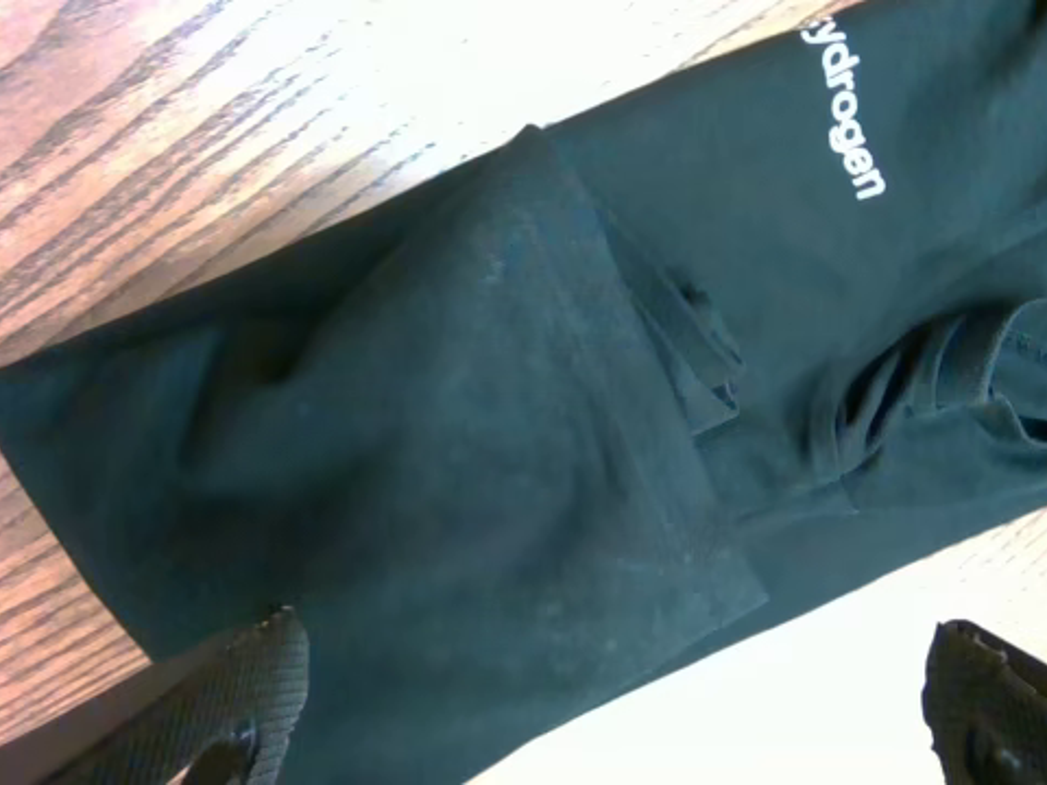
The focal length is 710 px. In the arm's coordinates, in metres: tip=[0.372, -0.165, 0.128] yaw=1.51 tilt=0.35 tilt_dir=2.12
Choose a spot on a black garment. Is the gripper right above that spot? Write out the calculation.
Black garment: at (819, 308)
Going straight down, the gripper lands at: (492, 395)
Error right in the image ≈ 0.111 m
Error up in the image ≈ 0.025 m
Image right, in the arm's axes = (cos(yaw), sin(yaw)) = (cos(1.51), sin(1.51)) = (0.061, 0.998)
Image up, in the arm's axes = (-sin(yaw), cos(yaw)) = (-0.998, 0.061)
Move = error right · image right + error up · image up = 0.111 · (0.061, 0.998) + 0.025 · (-0.998, 0.061) = (-0.018, 0.112) m
Target = tip + move = (0.372, -0.165) + (-0.018, 0.112) = (0.354, -0.053) m
Length of the move = √((-0.018)² + 0.112²) = 0.113 m
Lined up (within 0.02 m)? 0.113 ≥ 0.02, so no
